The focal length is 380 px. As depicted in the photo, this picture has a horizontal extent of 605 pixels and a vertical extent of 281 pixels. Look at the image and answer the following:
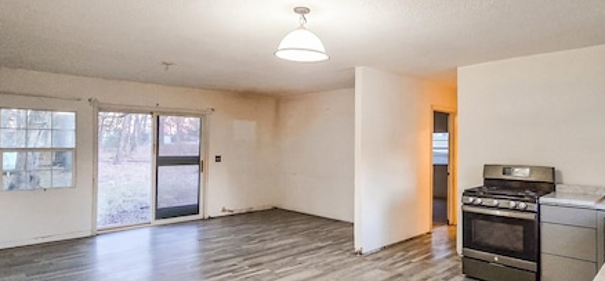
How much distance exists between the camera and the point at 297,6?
277cm

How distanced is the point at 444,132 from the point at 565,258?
5069mm

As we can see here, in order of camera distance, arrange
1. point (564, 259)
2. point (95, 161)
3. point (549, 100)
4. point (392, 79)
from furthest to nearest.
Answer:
1. point (95, 161)
2. point (392, 79)
3. point (549, 100)
4. point (564, 259)

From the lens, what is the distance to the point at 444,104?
19.6ft

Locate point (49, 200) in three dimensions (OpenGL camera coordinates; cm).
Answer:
(-348, -83, -574)

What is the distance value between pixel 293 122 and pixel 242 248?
329cm

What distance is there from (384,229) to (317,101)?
3094 mm

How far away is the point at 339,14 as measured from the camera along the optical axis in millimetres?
2901

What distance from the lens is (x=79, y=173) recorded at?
598cm

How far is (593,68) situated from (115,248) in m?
5.96

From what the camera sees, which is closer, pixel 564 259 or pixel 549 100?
pixel 564 259

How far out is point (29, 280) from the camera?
4135 millimetres

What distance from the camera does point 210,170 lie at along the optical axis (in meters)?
7.28

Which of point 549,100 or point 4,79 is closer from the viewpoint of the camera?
point 549,100

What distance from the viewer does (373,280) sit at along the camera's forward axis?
377cm

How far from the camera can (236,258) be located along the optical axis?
4.67 metres

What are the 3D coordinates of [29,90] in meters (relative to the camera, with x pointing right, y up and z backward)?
(-3.63, 0.67, -5.62)

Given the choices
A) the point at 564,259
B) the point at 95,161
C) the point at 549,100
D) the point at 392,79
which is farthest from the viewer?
the point at 95,161

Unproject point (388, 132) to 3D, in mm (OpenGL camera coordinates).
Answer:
(1182, 110, -5021)

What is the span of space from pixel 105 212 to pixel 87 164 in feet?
2.80

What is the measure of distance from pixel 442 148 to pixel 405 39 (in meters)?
5.38

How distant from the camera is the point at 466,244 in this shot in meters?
3.75
